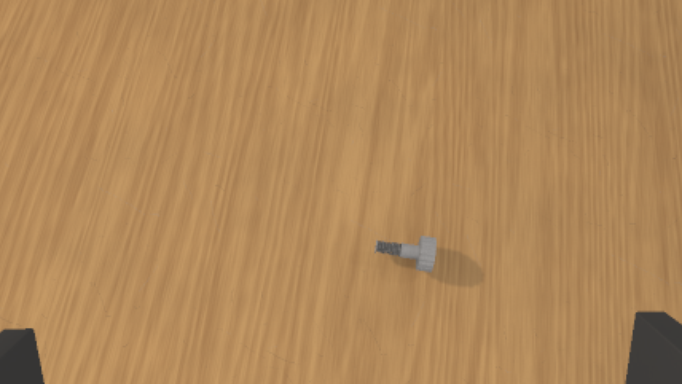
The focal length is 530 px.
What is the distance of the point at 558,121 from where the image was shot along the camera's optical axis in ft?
1.076

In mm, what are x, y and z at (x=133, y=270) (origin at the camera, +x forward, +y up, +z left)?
(297, -44, 116)

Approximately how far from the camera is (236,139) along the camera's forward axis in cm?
32.4

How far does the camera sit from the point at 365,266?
11.73 inches

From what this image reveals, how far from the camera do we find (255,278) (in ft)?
0.971

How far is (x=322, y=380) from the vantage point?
0.278 meters

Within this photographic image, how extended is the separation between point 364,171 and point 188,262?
0.114 meters

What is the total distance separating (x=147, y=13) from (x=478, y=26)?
0.728 feet

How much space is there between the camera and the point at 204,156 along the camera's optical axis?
0.320 metres

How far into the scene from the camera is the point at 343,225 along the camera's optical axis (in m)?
0.306

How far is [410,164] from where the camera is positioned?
0.318 m

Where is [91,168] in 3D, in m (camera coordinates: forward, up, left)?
(0.317, 0.014, 0.149)

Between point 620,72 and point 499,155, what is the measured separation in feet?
0.339

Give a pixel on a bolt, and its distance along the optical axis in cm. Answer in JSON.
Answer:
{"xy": [413, 252], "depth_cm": 28.7}
